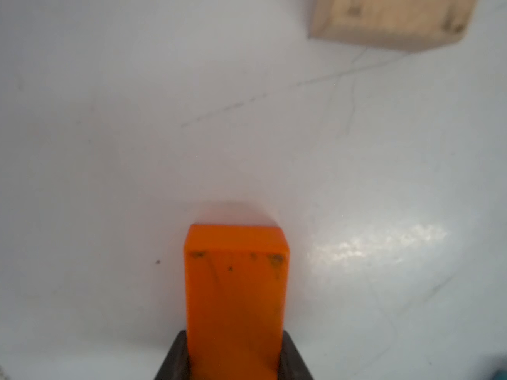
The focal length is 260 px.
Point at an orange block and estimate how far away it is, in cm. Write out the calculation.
Location: (234, 258)
Opposite edges: (187, 331), (282, 331)
Span in the image = 282 − 187 = 95 px
Actual span ≈ 2.7 cm
Distance = focal length × actual span ÷ span in the image = 260 × 2.7 ÷ 95 = 7.4 cm
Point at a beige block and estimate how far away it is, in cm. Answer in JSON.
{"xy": [407, 12], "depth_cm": 5.1}
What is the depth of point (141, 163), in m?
0.07
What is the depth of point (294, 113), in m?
0.07
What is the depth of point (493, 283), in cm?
8.4
